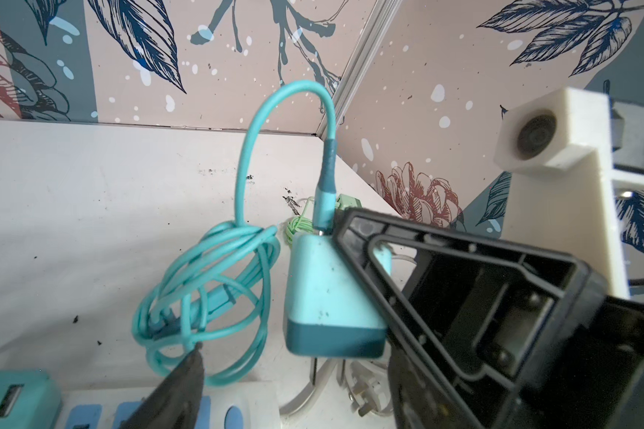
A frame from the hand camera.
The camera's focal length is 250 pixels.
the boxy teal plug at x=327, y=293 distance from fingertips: 2.7 centimeters
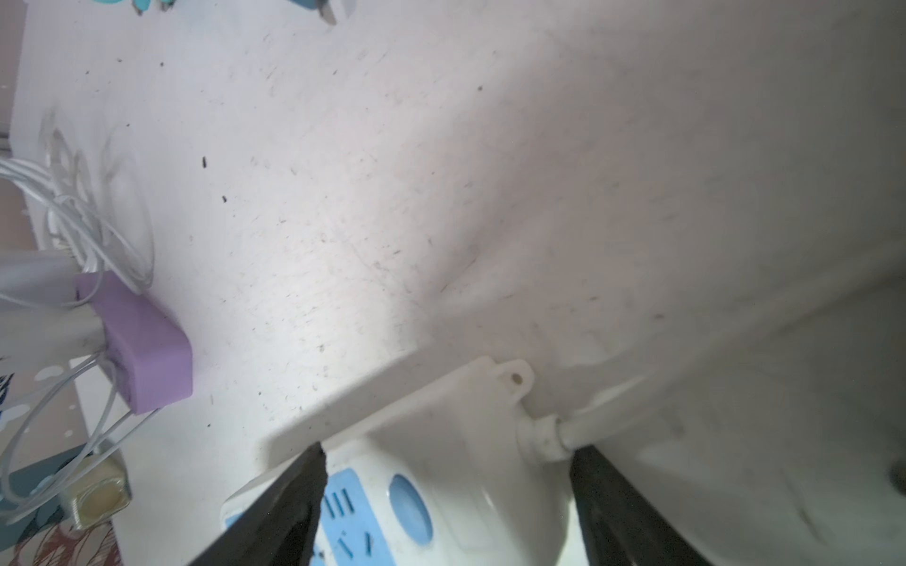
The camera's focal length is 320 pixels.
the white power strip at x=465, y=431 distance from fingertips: 1.5 centimeters
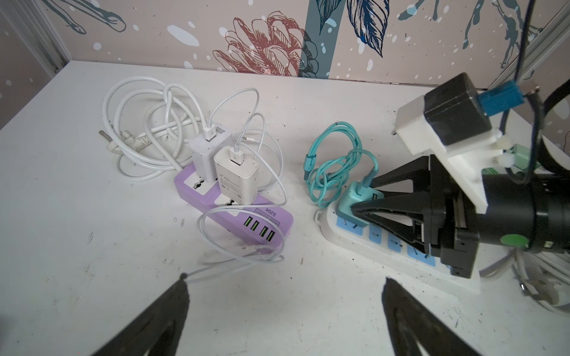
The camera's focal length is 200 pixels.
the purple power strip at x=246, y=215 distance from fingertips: 15.2 centimeters
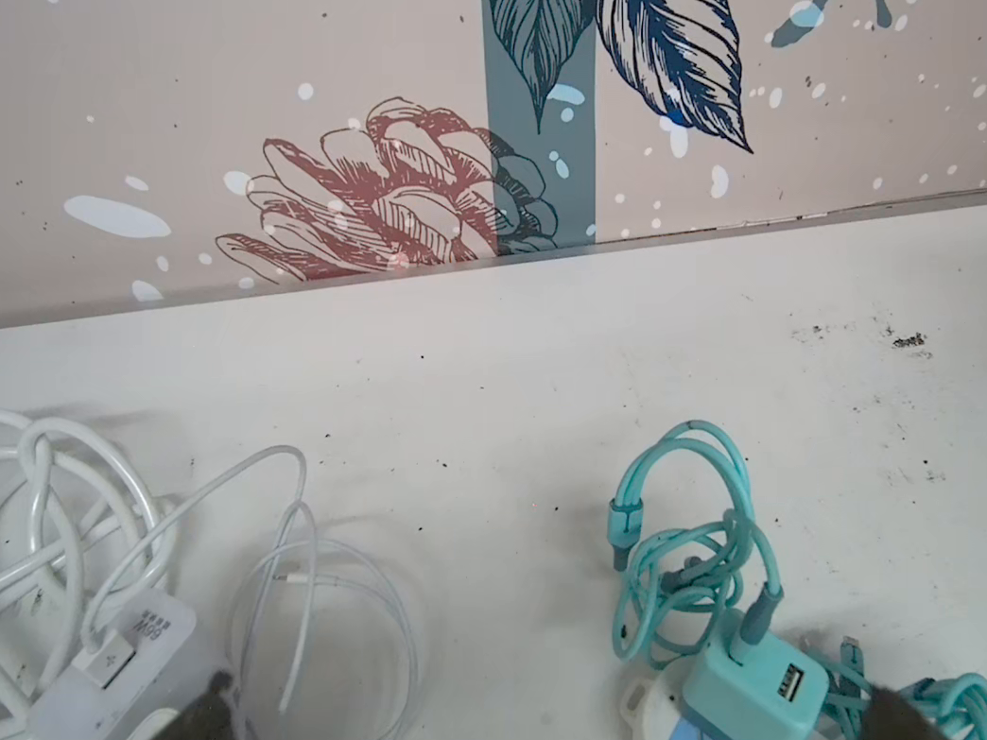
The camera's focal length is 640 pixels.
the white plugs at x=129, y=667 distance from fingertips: 18.5 centimeters
